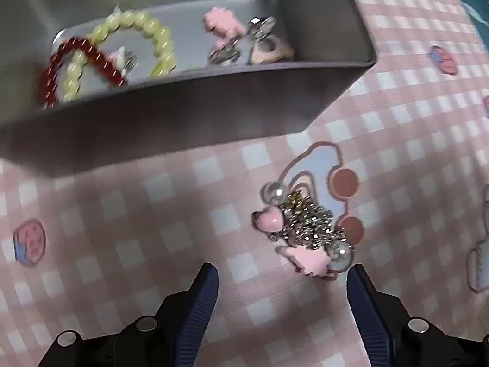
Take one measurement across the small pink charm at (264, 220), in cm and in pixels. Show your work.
True span: about 1.3 cm
Endpoints: (254, 224), (282, 216)
Span in pixels = sqrt((282 - 254)^2 + (224 - 216)^2) = 29 px
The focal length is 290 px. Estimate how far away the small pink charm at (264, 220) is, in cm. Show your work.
Distance from the camera = focal length * true span / span in pixels = 290 * 1.3 / 29 = 13.0 cm
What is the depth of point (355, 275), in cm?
10.8
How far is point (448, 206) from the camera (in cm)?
16.6
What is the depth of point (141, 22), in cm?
11.7
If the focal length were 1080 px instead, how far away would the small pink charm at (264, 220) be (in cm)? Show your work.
Distance from the camera = focal length * true span / span in pixels = 1080 * 1.3 / 29 = 48.4 cm
